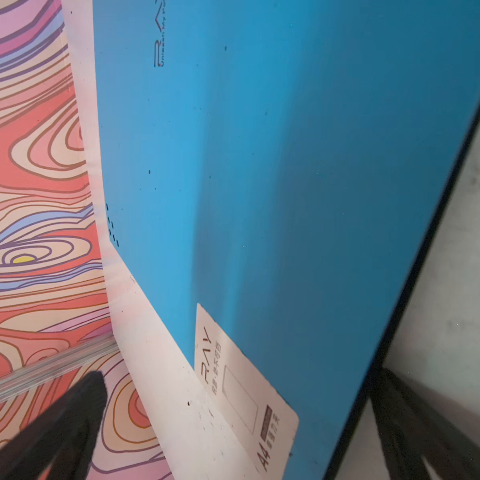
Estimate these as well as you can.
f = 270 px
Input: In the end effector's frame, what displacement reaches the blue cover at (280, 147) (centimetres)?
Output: right 1.9 centimeters, up 7.1 centimeters and forward 4.1 centimeters
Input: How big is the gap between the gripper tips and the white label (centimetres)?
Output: ~7.2 centimeters
